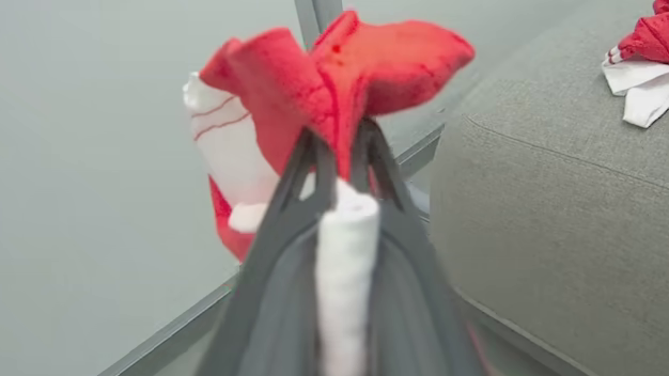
Input: Which one is deeper in the image, the point at <20, 80> or the point at <388, 5>?
Output: The point at <388, 5>
Input: What's the 3D distance the point at <595, 147> to the point at <52, 298>? Spell it out.
Output: Fifty-five centimetres
Input: From this vantage point, how far off is the point at <638, 140>? Spell it out.
Output: Forty-one centimetres
